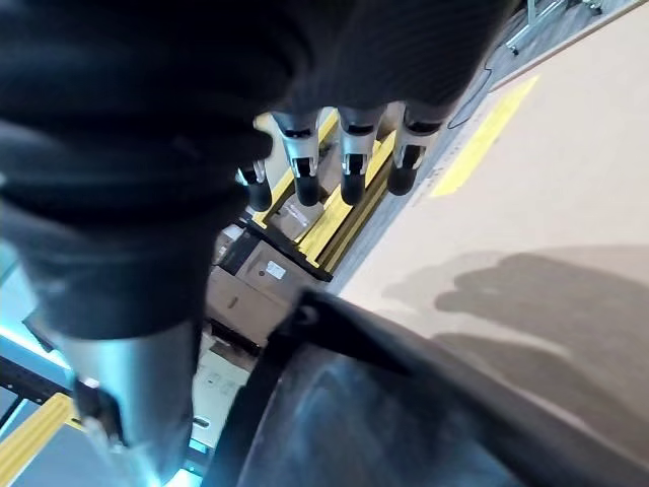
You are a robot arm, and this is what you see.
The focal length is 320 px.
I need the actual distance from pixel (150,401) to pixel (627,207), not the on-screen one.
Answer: About 0.184 m
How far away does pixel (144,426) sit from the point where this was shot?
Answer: About 0.113 m
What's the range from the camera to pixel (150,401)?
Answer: About 0.108 m
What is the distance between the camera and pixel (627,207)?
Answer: About 0.117 m
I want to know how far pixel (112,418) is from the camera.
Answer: About 0.105 m
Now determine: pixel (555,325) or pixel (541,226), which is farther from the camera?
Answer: Pixel (541,226)
